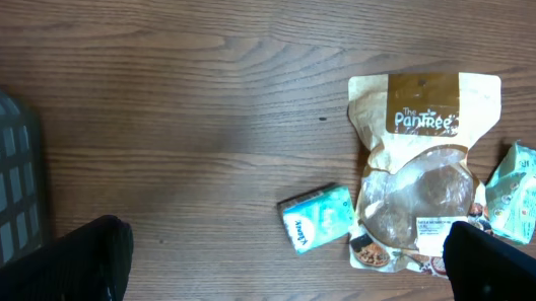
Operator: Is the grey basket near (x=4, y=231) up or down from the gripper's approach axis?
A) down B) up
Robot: A
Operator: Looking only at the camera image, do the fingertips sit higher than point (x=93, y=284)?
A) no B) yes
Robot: B
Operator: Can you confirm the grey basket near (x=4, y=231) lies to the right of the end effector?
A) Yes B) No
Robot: B
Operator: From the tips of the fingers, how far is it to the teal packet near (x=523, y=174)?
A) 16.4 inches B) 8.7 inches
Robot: A
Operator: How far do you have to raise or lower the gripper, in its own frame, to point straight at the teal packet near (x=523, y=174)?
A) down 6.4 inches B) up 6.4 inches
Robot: A
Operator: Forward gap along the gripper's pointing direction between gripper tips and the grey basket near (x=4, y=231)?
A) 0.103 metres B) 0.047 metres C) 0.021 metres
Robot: A
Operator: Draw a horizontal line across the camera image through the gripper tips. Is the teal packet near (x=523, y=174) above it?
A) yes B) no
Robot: A
